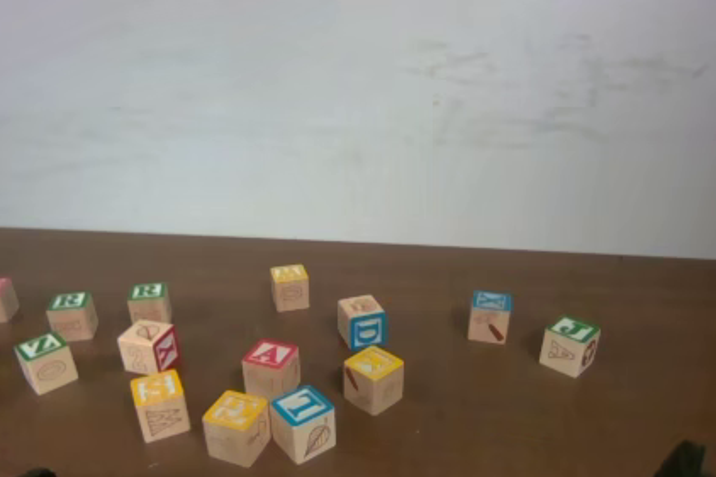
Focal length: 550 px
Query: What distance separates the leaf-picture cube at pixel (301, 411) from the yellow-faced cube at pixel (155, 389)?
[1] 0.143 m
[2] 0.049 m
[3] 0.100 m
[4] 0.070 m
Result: 3
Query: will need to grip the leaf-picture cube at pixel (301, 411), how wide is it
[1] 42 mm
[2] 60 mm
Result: 1
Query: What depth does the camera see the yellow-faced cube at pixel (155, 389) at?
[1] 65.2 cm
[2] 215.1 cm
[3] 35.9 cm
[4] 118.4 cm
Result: 3
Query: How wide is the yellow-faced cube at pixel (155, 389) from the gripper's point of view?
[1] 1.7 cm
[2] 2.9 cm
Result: 2
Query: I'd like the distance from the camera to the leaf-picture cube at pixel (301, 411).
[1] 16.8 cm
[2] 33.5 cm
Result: 2
